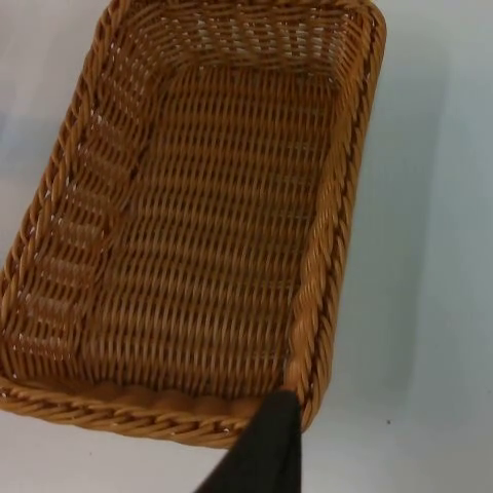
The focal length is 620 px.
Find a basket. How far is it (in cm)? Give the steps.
Position in the image: (172, 274)
Endpoints: (40, 183), (349, 234)
Span in pixels = √((349 - 40)² + (234 - 183)²) = 313 px
Physical span ≈ 18.8 cm
Distance = focal length · physical span / span in pixels = 620 · 18.8 / 313 = 37.2 cm
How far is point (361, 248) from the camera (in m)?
0.418
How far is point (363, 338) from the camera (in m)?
0.395
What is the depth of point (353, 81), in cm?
40.1
